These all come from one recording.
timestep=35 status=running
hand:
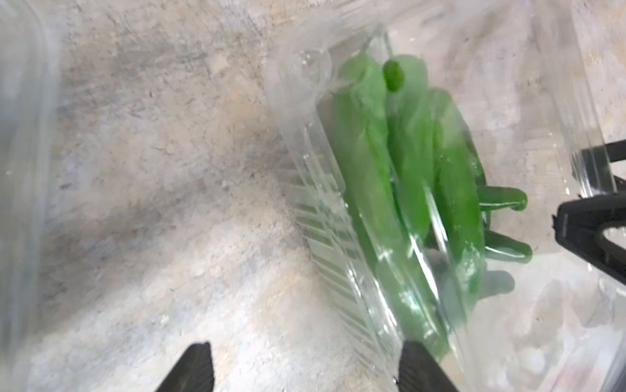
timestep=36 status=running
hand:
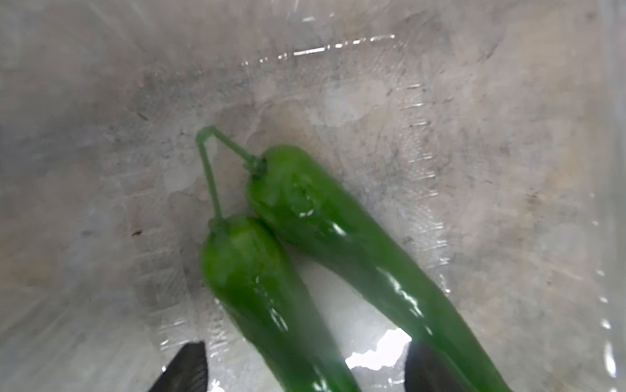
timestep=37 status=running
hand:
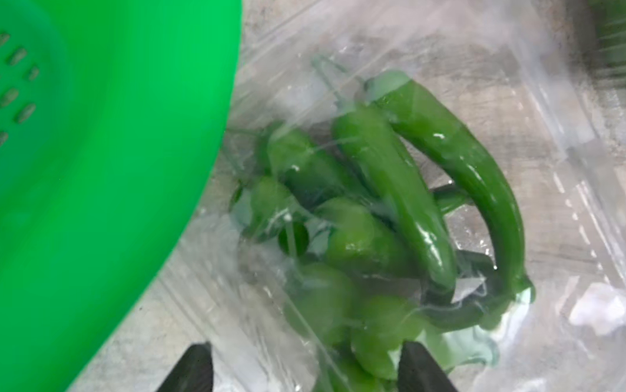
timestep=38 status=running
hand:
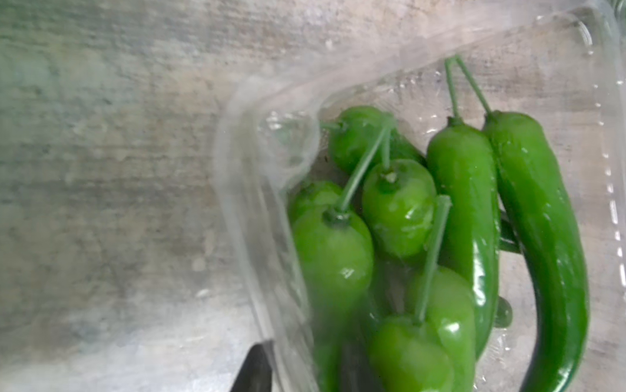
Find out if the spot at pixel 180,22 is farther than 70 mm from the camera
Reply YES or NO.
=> YES
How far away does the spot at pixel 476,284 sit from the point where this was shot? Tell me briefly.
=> The camera is 121 mm from the spot at pixel 476,284.
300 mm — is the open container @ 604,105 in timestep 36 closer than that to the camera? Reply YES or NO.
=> YES
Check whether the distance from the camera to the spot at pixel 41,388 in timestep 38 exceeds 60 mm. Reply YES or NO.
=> YES
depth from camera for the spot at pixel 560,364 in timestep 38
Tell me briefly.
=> I'd estimate 132 mm.
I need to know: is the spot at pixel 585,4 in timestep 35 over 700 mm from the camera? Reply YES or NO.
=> NO
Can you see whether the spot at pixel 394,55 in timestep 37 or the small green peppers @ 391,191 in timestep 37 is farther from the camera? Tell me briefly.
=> The spot at pixel 394,55 in timestep 37, it's more distant.
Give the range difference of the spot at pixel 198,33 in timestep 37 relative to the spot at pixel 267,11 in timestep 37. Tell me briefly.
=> Depth difference is -96 mm.
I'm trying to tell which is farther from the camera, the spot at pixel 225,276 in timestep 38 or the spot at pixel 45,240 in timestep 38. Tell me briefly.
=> I think the spot at pixel 225,276 in timestep 38.
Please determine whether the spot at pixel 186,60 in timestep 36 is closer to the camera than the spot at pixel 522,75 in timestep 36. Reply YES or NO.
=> YES
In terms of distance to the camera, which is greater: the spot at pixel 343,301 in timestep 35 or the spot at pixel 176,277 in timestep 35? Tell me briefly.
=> The spot at pixel 343,301 in timestep 35 is more distant.
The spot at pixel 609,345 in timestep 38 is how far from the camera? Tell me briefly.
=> 246 mm or so.
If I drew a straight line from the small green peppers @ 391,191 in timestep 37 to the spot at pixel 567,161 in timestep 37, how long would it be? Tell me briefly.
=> 149 mm
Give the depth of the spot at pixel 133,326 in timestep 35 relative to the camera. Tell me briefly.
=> Somewhere near 139 mm.
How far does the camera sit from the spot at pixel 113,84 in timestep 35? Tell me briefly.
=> It's roughly 129 mm from the lens.
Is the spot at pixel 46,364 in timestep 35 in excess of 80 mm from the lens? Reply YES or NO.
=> YES
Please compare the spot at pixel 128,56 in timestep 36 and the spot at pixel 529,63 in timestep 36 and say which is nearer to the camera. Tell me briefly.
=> The spot at pixel 128,56 in timestep 36 is nearer.
